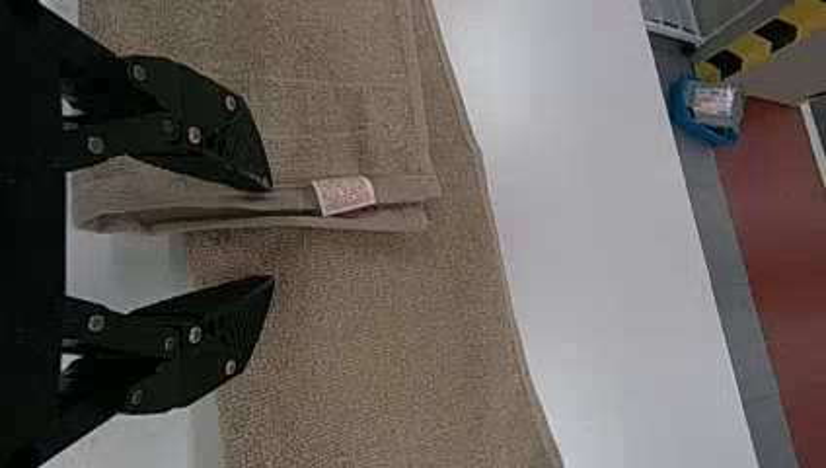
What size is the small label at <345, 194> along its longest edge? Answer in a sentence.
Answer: The estimated length of the small label at <345, 194> is 2.9 centimetres.
